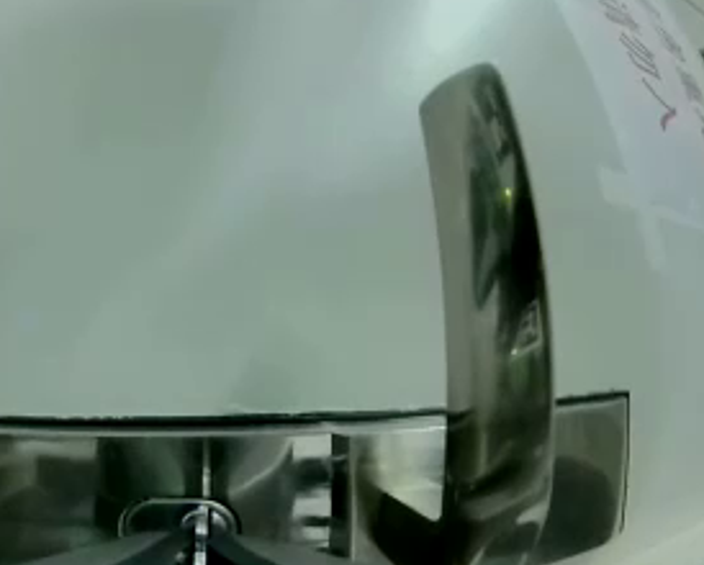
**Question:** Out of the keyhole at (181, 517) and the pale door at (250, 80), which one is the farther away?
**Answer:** The pale door.

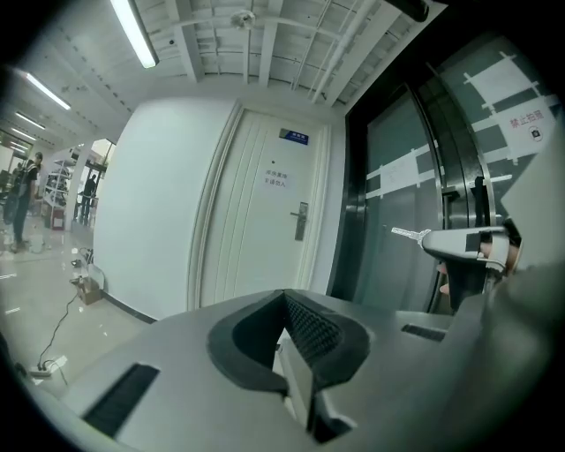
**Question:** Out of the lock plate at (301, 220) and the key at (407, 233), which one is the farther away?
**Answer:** The lock plate.

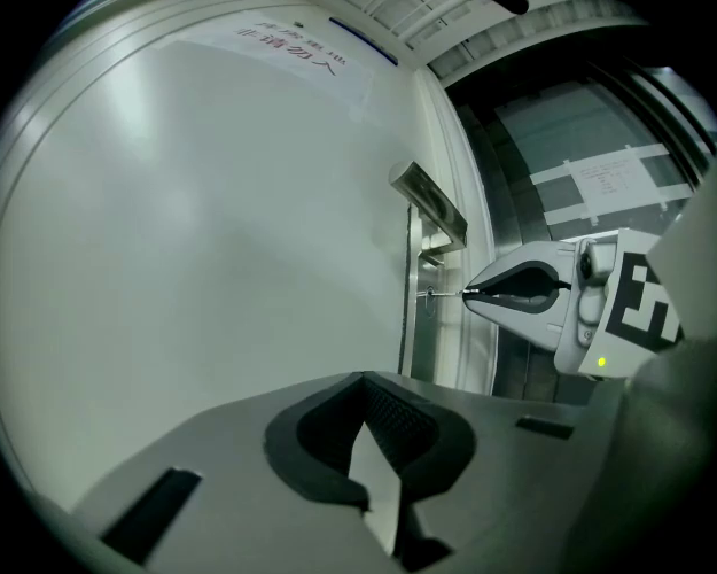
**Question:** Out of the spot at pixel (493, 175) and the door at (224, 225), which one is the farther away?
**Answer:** The spot at pixel (493, 175).

